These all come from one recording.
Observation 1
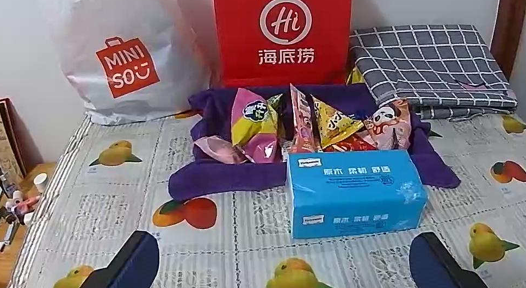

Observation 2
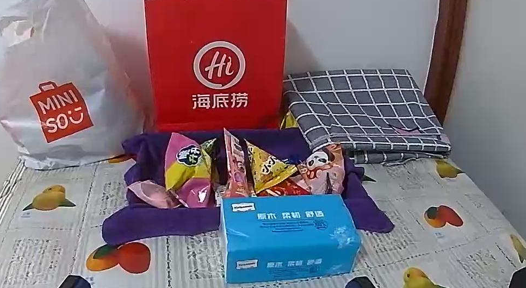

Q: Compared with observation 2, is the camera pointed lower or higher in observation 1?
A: lower
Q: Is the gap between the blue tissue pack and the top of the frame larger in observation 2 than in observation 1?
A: yes
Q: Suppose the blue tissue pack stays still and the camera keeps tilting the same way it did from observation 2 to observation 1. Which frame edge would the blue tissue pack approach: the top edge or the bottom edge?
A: the top edge
